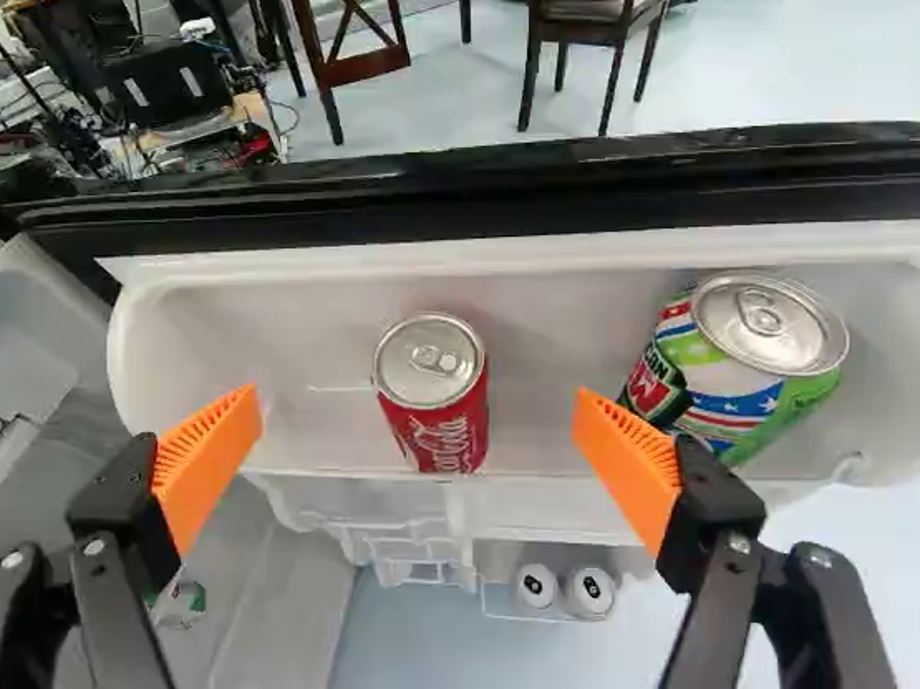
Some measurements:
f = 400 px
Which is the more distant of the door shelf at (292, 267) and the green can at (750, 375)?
the door shelf
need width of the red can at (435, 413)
4.9 cm
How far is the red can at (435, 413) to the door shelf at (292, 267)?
9.4 cm
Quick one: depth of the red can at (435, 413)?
17.3 cm
